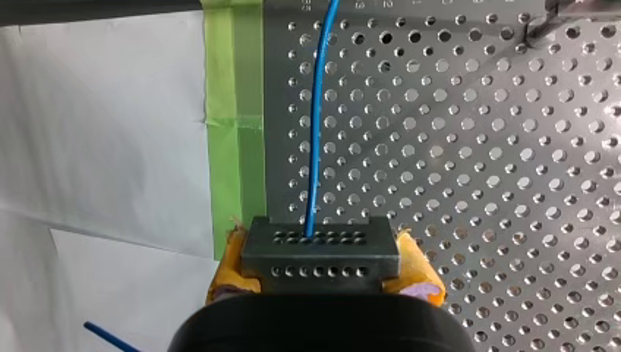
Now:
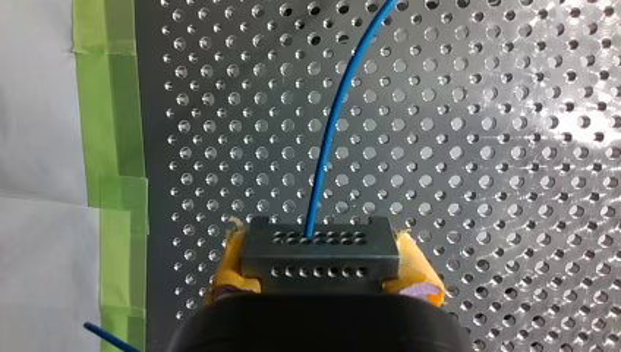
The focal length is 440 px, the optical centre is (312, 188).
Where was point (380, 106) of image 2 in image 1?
[501, 191]
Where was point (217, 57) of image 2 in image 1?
[339, 135]
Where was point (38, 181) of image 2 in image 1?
[169, 234]
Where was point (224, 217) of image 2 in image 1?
hidden
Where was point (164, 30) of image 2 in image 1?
[291, 107]
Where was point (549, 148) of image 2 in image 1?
out of view
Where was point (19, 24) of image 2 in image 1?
[155, 94]
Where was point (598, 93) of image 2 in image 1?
out of view
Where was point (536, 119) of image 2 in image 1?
out of view
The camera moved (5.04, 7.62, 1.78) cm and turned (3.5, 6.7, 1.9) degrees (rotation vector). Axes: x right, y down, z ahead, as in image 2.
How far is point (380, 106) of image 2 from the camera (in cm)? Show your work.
Match in image 1: (501, 191)
Lens distortion: small
With the camera's turn undone = (501, 191) rotated by (-3.5, -6.7, -1.9) degrees = (443, 212)
Parallax in y = 212 - 106 = 106 px
Pixels from centre = 212 - 188 = 24 px
Depth = (focal length × move down - pixels from centre × move ahead) / parallax = (440 × 7.62 - 24 × 1.78) / 106 = (3352.8 - 42.72) / 106 = 3310.08 / 106 = 31.2 cm
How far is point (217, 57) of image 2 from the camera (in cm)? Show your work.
Match in image 1: (339, 135)
Lens distortion: small
With the camera's turn undone = (339, 135) rotated by (-3.5, -6.7, -1.9) degrees = (286, 162)
Parallax in y = 162 - 57 = 105 px
Pixels from centre = 162 - 188 = -26 px
Depth = (focal length × move down - pixels from centre × move ahead) / parallax = (440 × 7.62 - (-26) × 1.78) / 105 = (3352.8 - (-46.28)) / 105 = 3399.08 / 105 = 32.4 cm
